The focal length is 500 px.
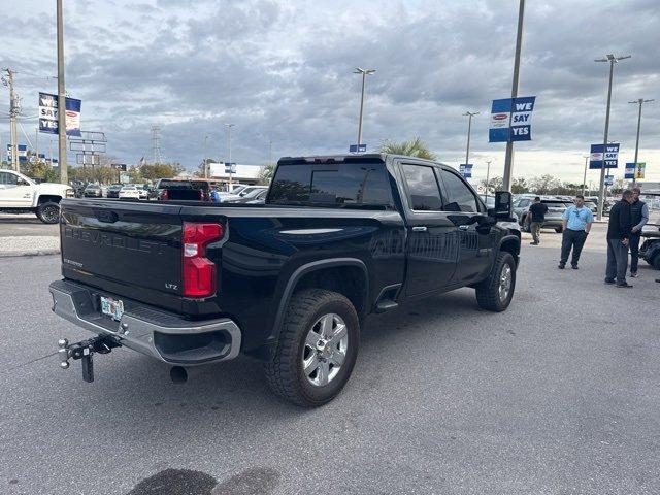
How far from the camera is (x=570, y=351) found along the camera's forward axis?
203 inches

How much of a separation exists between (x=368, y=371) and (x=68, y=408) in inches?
93.4

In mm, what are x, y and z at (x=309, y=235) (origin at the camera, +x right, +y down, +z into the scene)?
(-139, -82, 3418)

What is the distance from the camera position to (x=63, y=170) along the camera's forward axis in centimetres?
1917

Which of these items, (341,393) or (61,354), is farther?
(341,393)

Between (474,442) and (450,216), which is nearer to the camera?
(474,442)

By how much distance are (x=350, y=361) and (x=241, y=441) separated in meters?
1.05

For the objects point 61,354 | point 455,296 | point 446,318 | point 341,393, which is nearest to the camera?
point 61,354

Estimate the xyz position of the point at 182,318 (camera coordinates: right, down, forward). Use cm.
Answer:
(-87, 42, 293)

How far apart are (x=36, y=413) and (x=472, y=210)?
461 cm

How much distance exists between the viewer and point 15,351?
460 centimetres

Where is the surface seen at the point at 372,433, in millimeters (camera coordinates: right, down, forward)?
(287, 1248, 3318)

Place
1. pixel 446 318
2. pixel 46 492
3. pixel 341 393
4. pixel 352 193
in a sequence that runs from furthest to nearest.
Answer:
pixel 446 318 > pixel 352 193 > pixel 341 393 > pixel 46 492

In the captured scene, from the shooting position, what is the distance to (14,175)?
54.9 ft

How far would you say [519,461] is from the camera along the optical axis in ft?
9.92

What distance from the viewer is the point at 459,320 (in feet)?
20.4

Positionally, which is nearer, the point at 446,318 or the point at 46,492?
the point at 46,492

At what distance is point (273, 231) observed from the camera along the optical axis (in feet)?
10.4

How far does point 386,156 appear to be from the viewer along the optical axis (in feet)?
14.8

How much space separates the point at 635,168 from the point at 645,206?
3525cm

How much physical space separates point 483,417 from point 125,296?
266 centimetres

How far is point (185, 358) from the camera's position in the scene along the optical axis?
2.88 meters

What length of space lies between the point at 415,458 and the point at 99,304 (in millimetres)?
2403
